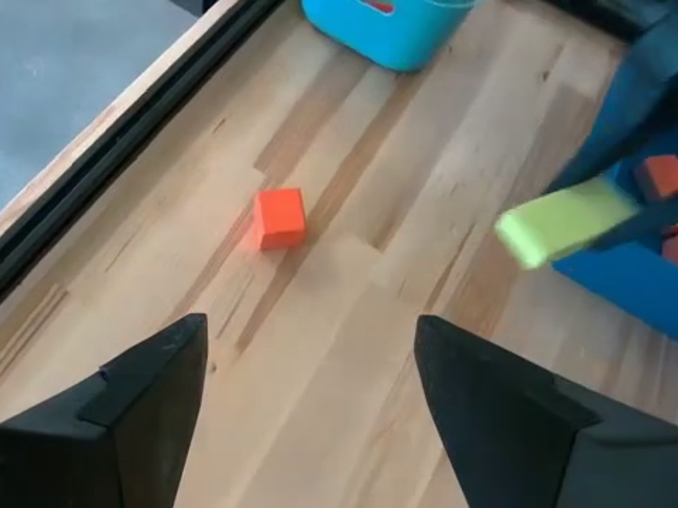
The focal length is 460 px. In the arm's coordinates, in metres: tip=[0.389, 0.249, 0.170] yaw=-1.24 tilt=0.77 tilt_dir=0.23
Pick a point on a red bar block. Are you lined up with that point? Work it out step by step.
Red bar block: at (663, 178)
Spot straight below the gripper: (266, 409)
Gap right in the image ≈ 0.304 m
Gap up in the image ≈ 0.171 m
Image right, in the arm's axes = (cos(yaw), sin(yaw)) = (cos(-1.24), sin(-1.24)) = (0.325, -0.946)
Image up, in the arm's axes = (-sin(yaw), cos(yaw)) = (0.946, 0.325)
Move = gap right * image right + gap up * image up = 0.304 * (0.325, -0.946) + 0.171 * (0.946, 0.325) = (0.261, -0.232) m
Target = tip + move = (0.389, 0.249) + (0.261, -0.232) = (0.650, 0.017) m
Length of the move = sqrt(0.261^2 + (-0.232)^2) = 0.349 m
Lined up (within 0.02 m)? 0.349 >= 0.02, so no
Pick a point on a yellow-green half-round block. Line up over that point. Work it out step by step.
Yellow-green half-round block: at (547, 227)
Spot straight below the gripper: (266, 409)
Gap right in the image ≈ 0.119 m
Gap up in the image ≈ 0.070 m
Image right, in the arm's axes = (cos(yaw), sin(yaw)) = (cos(-1.24), sin(-1.24)) = (0.325, -0.946)
Image up, in the arm's axes = (-sin(yaw), cos(yaw)) = (0.946, 0.325)
Move = gap right * image right + gap up * image up = 0.119 * (0.325, -0.946) + 0.070 * (0.946, 0.325) = (0.105, -0.090) m
Target = tip + move = (0.389, 0.249) + (0.105, -0.090) = (0.494, 0.159) m
Length of the move = sqrt(0.105^2 + (-0.090)^2) = 0.138 m
Already lined up (within 0.02 m)? 0.138 >= 0.02, so no
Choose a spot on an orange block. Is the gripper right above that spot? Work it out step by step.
Orange block: at (280, 219)
Spot straight below the gripper: (266, 409)
Gap right in the image ≈ 0.005 m
Gap up in the image ≈ 0.111 m
Image right, in the arm's axes = (cos(yaw), sin(yaw)) = (cos(-1.24), sin(-1.24)) = (0.325, -0.946)
Image up, in the arm's axes = (-sin(yaw), cos(yaw)) = (0.946, 0.325)
Move = gap right * image right + gap up * image up = 0.005 * (0.325, -0.946) + 0.111 * (0.946, 0.325) = (0.107, 0.031) m
Target = tip + move = (0.389, 0.249) + (0.107, 0.031) = (0.496, 0.280) m
Length of the move = sqrt(0.107^2 + 0.031^2) = 0.111 m
Lined up (within 0.02 m)? 0.111 >= 0.02, so no
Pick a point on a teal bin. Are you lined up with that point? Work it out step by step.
Teal bin: at (396, 30)
Spot straight below the gripper: (266, 409)
Gap right in the image ≈ 0.088 m
Gap up in the image ≈ 0.263 m
Image right, in the arm's axes = (cos(yaw), sin(yaw)) = (cos(-1.24), sin(-1.24)) = (0.325, -0.946)
Image up, in the arm's axes = (-sin(yaw), cos(yaw)) = (0.946, 0.325)
Move = gap right * image right + gap up * image up = 0.088 * (0.325, -0.946) + 0.263 * (0.946, 0.325) = (0.277, 0.002) m
Target = tip + move = (0.389, 0.249) + (0.277, 0.002) = (0.666, 0.251) m
Length of the move = sqrt(0.277^2 + 0.002^2) = 0.277 m
Lined up (within 0.02 m)? 0.277 >= 0.02, so no
